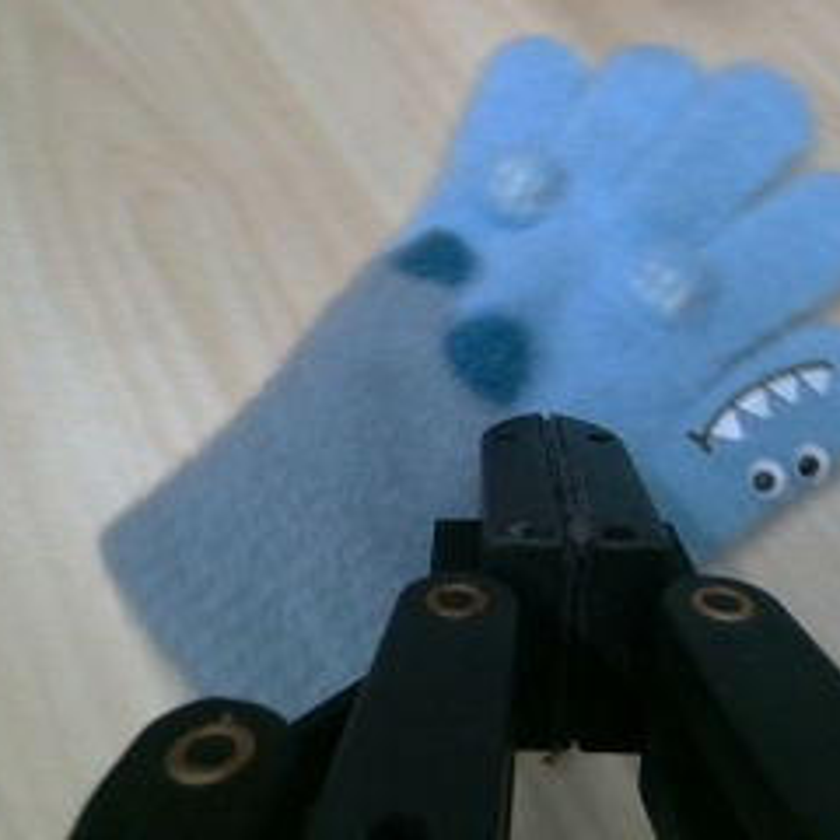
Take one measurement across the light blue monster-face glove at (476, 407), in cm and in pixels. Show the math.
Real size ≈ 12.8 cm
Opposite edges: (161, 646), (786, 173)
Size in pixels = sqrt((786 - 161)^2 + (646 - 173)^2) = 784 px
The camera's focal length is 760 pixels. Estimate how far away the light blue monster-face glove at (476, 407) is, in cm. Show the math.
Distance = focal length * real size / size in pixels = 760 * 12.8 / 784 = 12.4 cm
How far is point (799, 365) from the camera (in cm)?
12.0
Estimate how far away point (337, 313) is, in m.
0.13
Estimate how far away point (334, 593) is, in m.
0.10
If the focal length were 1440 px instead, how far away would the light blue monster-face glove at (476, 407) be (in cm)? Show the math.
Distance = focal length * real size / size in pixels = 1440 * 12.8 / 784 = 23.5 cm
